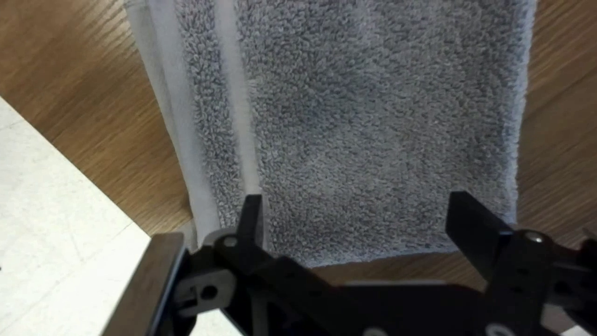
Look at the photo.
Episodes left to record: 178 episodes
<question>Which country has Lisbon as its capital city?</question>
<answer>Portugal</answer>
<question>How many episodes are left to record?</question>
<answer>178 episodes</answer>
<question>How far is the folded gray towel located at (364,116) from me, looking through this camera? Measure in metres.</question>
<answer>0.170</answer>
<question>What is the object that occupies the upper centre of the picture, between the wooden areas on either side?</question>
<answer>It is a gray towel.</answer>
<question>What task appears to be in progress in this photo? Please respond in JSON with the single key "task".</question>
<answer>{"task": "manipulating or folding a towel with a gripper"}</answer>
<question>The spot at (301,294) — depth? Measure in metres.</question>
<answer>0.083</answer>
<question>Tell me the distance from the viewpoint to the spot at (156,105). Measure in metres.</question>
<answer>0.176</answer>
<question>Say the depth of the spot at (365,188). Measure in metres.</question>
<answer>0.178</answer>
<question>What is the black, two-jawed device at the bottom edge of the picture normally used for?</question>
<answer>It is normally used for grasping and holding objects.</answer>
